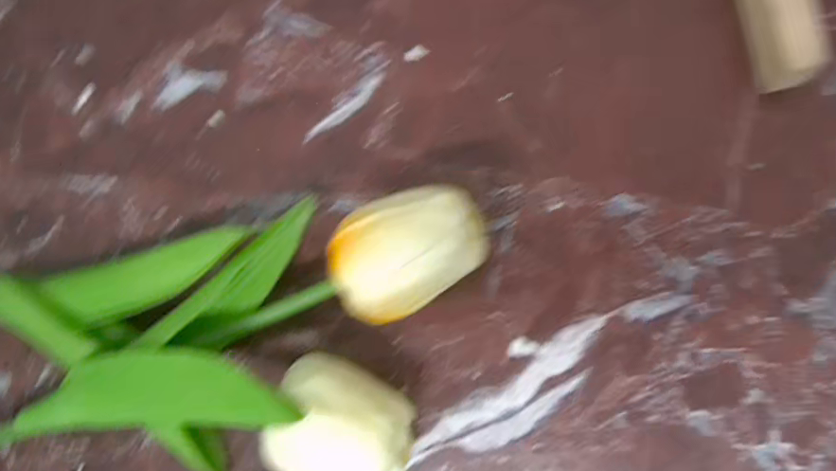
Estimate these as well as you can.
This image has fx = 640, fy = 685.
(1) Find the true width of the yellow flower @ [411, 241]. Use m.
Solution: About 0.031 metres across.
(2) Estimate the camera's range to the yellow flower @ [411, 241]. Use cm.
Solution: The camera is 18.4 centimetres from the yellow flower @ [411, 241].
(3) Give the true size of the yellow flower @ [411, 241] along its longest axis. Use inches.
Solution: About 1.8 inches.
